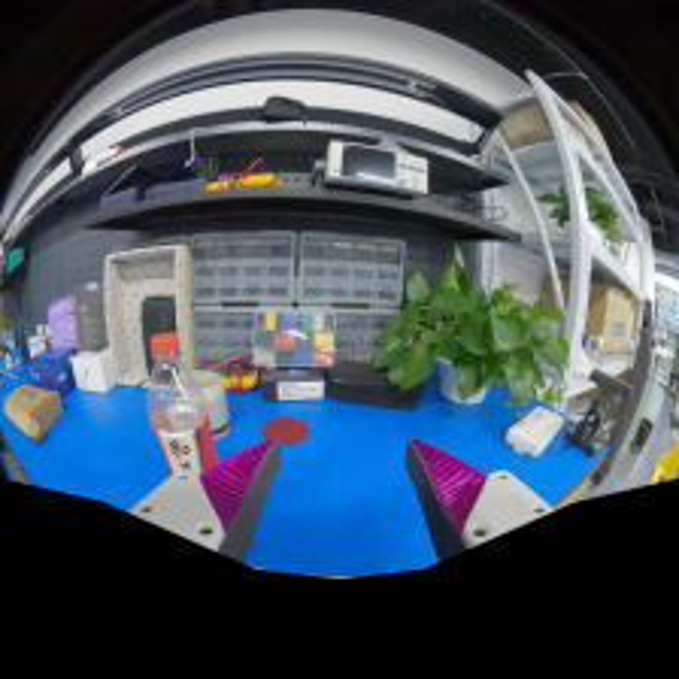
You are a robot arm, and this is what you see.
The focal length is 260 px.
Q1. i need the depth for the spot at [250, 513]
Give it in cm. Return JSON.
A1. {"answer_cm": 8.5}

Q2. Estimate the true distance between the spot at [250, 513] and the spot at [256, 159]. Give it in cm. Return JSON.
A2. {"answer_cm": 90.5}

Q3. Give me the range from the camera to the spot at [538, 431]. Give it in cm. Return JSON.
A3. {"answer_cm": 38.5}

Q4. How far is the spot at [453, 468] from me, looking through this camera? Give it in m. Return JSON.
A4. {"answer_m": 0.106}

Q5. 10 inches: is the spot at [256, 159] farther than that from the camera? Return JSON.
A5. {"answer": true}

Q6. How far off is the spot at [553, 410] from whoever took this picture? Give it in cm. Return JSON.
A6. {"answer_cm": 51.5}

